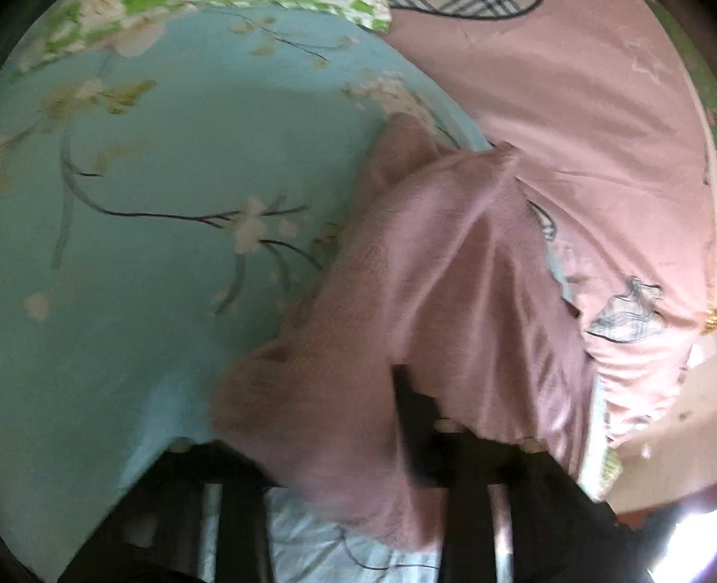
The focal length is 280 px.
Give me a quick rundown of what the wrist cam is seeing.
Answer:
A crumpled piece of dusty-pink cloth is lying on blue fabric with a blossom-and-branch print. Lighter pink fabric with plaid patches is at the upper right, and dark gripper parts show along the bottom edge. The image is a bit blurry, with a bright spot in the lower right corner.
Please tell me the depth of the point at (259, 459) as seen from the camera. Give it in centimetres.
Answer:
roughly 6.1 centimeters
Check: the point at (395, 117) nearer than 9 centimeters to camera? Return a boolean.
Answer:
false
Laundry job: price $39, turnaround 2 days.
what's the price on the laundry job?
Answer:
$39
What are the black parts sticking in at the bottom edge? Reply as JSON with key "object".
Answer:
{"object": "gripper fingers"}
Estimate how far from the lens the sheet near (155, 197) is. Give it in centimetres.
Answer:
roughly 9.1 centimeters
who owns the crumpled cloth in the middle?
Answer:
Can't tell from the photo.
